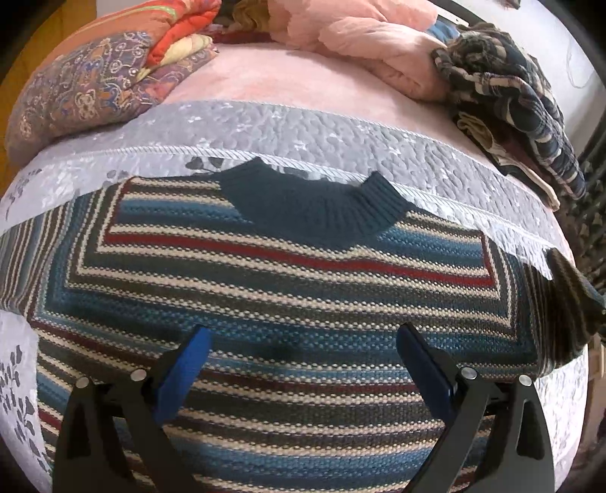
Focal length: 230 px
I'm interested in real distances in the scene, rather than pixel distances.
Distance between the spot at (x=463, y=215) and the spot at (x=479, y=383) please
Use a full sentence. The 3D distance between the spot at (x=463, y=215) and the spot at (x=479, y=383) comes to 268mm.
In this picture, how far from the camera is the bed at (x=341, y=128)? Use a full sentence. The range from the camera to the bed at (x=341, y=128) is 302mm.
